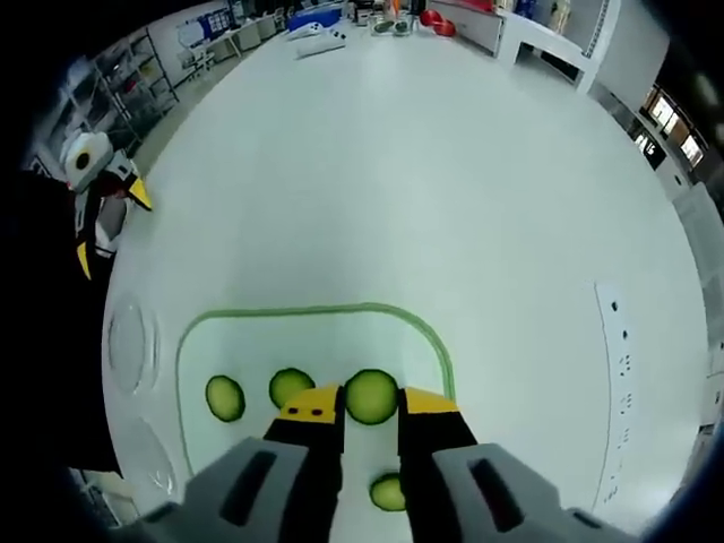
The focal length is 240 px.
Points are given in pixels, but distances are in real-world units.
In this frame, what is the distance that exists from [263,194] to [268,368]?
151mm

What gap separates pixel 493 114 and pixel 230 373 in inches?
15.73

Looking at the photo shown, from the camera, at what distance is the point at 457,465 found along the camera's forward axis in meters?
0.05

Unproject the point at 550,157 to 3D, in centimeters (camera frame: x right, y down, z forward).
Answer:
(21.7, -14.3, 21.2)

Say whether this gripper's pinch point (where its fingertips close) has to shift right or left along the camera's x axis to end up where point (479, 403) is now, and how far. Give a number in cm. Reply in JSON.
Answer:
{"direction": "right", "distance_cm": 5.5}

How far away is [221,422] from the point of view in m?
0.12

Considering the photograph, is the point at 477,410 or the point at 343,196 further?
the point at 343,196

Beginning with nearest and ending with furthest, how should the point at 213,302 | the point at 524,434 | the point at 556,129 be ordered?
the point at 524,434 < the point at 213,302 < the point at 556,129

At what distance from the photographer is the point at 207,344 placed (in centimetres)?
14.0

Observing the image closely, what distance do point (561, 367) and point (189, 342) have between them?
29.4 centimetres

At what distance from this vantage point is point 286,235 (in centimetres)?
17.6

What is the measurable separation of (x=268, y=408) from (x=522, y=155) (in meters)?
0.33

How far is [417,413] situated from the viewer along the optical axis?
0.274 ft

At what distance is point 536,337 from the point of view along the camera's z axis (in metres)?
0.14

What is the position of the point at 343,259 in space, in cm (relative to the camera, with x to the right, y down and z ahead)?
(-2.3, -0.9, 16.6)

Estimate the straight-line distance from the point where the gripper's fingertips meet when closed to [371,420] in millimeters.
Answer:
33

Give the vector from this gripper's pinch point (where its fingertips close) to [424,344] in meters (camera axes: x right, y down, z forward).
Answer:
(0.019, -0.012, 0.011)

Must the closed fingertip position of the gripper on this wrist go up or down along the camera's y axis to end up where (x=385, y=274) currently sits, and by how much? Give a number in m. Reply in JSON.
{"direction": "up", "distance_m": 0.054}

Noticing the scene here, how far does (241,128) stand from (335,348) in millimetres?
313

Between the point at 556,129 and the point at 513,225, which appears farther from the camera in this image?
the point at 556,129

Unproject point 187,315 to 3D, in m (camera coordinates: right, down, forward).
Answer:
(-0.160, 0.036, 0.154)

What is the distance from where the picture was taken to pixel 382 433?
11.8 centimetres

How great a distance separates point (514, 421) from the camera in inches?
4.68

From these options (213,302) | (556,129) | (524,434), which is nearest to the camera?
(524,434)

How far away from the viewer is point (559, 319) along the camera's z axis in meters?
0.14

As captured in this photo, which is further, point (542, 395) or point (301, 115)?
point (301, 115)

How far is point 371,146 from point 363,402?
0.707 ft
